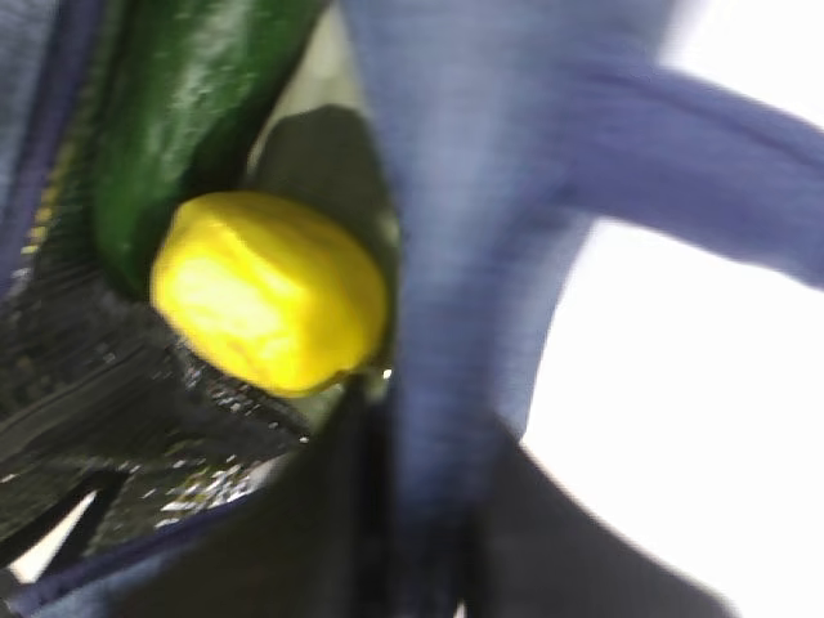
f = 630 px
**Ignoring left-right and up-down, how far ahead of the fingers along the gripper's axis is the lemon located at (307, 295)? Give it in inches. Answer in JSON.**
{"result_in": 1.3}

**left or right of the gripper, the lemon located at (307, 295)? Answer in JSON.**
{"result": "left"}

